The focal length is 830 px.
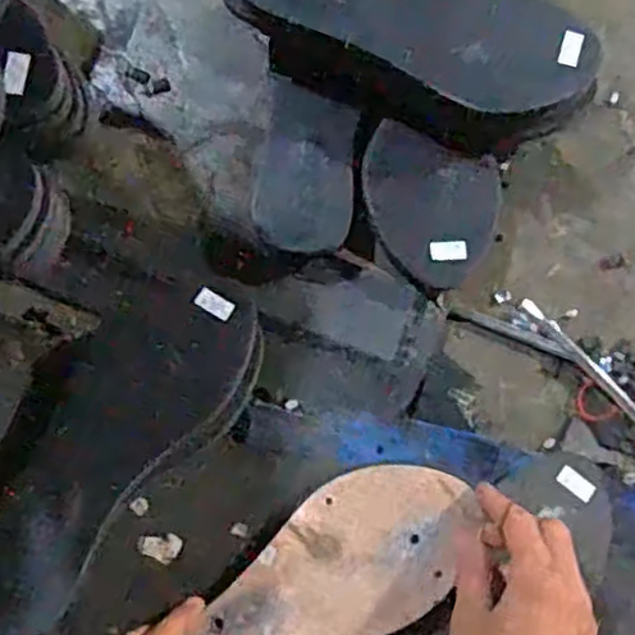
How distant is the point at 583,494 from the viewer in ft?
1.751

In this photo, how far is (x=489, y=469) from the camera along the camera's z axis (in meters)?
0.538

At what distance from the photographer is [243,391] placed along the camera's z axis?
0.540m

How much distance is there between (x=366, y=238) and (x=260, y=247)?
7.4cm

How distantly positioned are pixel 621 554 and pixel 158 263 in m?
0.356

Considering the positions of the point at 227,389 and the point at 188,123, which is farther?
the point at 188,123

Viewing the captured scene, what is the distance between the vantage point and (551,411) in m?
0.559

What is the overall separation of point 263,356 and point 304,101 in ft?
0.578

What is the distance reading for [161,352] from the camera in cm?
54.0

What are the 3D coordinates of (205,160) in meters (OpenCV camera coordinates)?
(-0.080, -0.112, 0.590)

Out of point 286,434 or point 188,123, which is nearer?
point 286,434

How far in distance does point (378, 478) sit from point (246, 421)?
0.305ft

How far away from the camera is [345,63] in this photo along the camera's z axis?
1.813 ft

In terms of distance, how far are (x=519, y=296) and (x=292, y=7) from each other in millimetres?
250

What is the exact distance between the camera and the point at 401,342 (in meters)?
0.564

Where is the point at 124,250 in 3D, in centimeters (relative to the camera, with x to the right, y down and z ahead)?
(-12.7, -4.5, 54.9)

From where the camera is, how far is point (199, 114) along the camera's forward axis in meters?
0.599

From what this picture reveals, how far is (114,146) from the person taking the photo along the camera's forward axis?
577 millimetres

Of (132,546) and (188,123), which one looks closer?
(132,546)

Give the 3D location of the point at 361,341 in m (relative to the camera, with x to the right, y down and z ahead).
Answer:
(0.030, 0.016, 0.559)

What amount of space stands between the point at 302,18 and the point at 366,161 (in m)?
0.104
